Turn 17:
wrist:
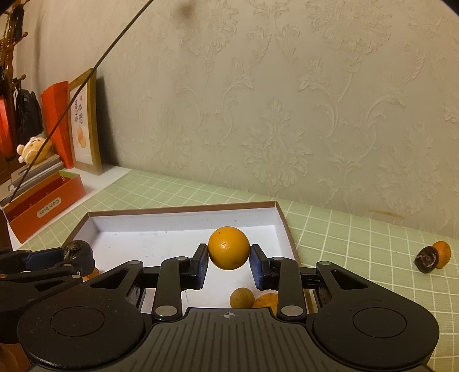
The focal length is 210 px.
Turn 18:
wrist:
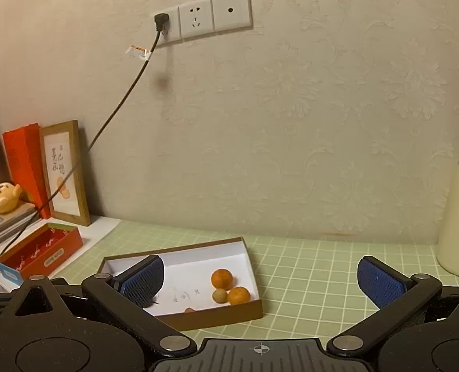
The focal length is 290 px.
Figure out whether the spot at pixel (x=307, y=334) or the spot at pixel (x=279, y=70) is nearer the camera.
the spot at pixel (x=307, y=334)
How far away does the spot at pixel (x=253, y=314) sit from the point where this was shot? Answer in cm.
46.8 centimeters
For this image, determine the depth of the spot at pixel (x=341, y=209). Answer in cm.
64.2 centimeters
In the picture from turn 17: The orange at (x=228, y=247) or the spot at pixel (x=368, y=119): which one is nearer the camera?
the orange at (x=228, y=247)
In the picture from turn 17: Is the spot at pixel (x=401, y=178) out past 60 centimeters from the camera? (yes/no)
no
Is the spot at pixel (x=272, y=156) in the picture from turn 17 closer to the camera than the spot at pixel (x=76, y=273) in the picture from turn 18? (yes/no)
yes
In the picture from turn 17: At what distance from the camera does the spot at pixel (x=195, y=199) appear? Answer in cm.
42.1 centimeters
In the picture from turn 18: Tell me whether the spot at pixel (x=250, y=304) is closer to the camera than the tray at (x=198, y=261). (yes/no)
yes
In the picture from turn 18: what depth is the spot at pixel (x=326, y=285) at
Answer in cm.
52.1 centimeters
